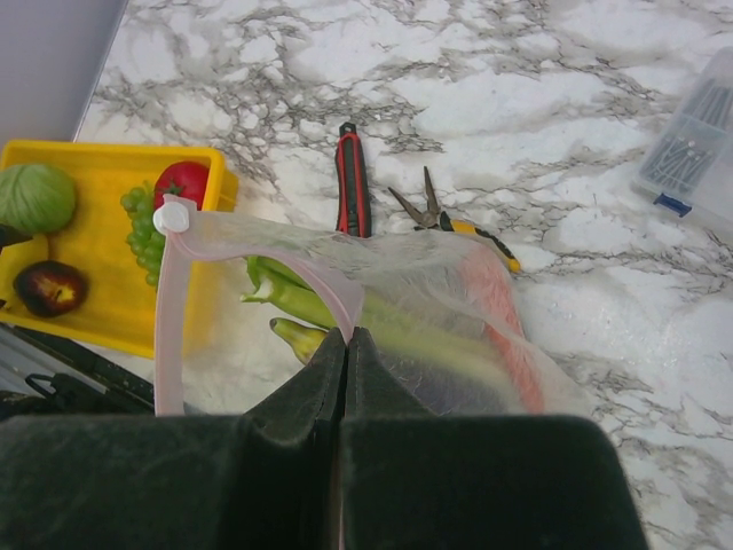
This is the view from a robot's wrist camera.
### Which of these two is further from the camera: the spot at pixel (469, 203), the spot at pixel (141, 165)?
spot at pixel (141, 165)

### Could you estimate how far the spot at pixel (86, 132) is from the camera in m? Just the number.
0.665

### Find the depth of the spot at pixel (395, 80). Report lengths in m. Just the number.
0.518

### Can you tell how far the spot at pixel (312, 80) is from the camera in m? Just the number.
0.553

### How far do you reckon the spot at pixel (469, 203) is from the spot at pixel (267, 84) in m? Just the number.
0.307

